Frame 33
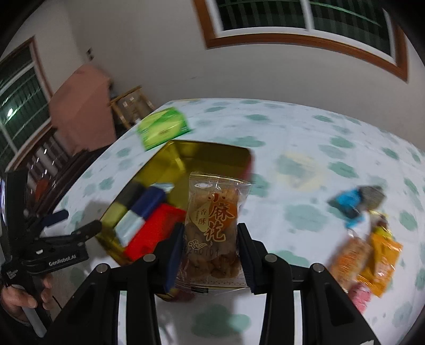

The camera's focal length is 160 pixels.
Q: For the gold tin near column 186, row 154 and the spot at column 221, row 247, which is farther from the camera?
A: The gold tin near column 186, row 154 is farther.
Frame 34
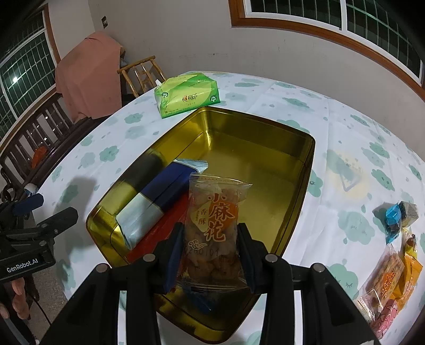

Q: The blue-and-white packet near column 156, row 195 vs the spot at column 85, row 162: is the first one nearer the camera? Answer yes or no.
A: Yes
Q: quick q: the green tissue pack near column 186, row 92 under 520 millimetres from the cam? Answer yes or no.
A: Yes
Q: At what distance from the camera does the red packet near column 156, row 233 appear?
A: Its depth is about 157 millimetres.
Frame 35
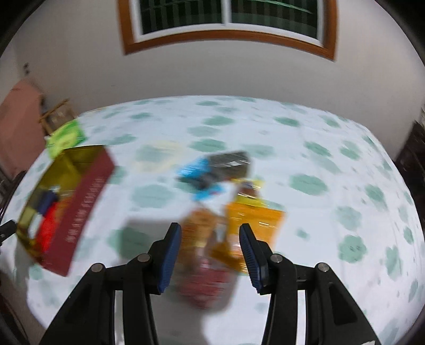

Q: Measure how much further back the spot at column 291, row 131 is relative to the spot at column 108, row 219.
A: 126 millimetres behind.
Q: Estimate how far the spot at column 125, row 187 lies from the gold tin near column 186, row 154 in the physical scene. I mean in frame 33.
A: About 138 millimetres apart.
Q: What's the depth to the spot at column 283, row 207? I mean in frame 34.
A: Looks like 174 millimetres.
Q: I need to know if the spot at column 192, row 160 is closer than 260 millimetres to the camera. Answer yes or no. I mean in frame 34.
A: Yes
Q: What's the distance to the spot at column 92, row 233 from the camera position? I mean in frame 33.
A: Roughly 163 millimetres.
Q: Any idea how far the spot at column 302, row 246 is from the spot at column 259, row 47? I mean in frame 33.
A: I get 1164 millimetres.
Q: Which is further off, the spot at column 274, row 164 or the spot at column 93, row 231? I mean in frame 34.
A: The spot at column 274, row 164 is further away.
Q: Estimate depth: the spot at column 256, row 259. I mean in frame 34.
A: Approximately 77 millimetres.
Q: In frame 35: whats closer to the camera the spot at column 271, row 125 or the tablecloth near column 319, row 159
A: The tablecloth near column 319, row 159 is nearer.
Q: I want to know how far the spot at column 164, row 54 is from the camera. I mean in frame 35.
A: 849 millimetres or so.
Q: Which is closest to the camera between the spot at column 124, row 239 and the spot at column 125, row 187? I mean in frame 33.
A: Going with the spot at column 124, row 239.
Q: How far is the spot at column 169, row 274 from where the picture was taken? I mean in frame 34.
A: Close to 70 millimetres.
